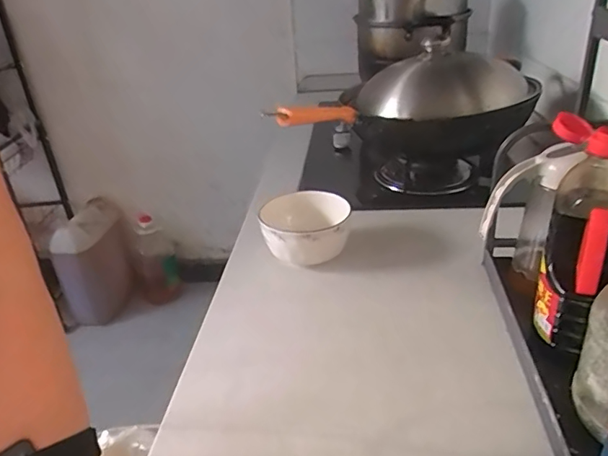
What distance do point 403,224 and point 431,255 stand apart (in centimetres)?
8.6

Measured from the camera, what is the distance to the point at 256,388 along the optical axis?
537 millimetres

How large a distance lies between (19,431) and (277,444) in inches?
9.21

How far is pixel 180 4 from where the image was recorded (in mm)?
1589

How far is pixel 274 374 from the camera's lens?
552mm

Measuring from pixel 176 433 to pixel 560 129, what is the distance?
0.470 metres

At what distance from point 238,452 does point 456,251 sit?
0.423m

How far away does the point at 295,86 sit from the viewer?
1590 millimetres

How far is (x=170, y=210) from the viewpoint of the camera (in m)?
1.932

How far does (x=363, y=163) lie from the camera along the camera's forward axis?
1.044m

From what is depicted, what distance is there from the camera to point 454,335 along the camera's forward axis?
0.585 metres

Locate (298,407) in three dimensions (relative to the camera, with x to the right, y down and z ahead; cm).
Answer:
(-0.5, 18.0, 50.7)

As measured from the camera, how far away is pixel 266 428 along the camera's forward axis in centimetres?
48.5

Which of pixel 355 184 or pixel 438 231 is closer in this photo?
pixel 438 231

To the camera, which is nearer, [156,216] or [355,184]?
[355,184]

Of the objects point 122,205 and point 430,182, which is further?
point 122,205

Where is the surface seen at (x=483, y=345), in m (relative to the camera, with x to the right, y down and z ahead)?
(0.200, 0.130, 0.561)

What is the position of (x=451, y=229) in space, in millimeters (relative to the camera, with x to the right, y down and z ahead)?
(224, 3, 764)

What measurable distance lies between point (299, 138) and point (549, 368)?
89.6 centimetres

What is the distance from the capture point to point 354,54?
1287 mm

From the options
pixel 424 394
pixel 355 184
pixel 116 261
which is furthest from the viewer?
pixel 116 261

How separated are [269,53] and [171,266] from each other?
83.2 centimetres

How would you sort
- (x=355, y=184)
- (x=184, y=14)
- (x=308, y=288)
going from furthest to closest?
1. (x=184, y=14)
2. (x=355, y=184)
3. (x=308, y=288)
